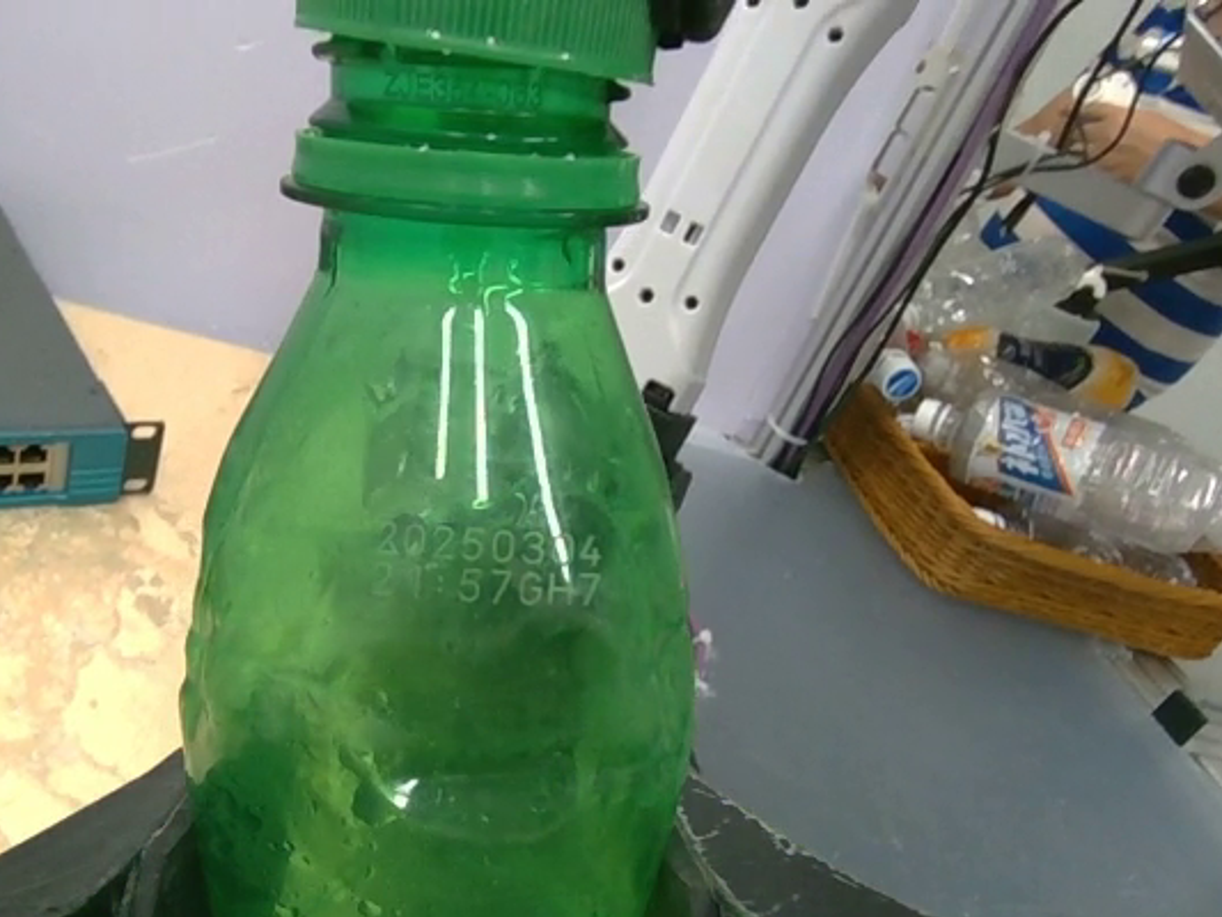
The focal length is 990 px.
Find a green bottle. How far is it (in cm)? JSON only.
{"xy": [441, 686], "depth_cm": 8.2}
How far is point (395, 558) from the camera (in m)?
0.081
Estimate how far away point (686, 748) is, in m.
0.096
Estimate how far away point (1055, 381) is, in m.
0.883
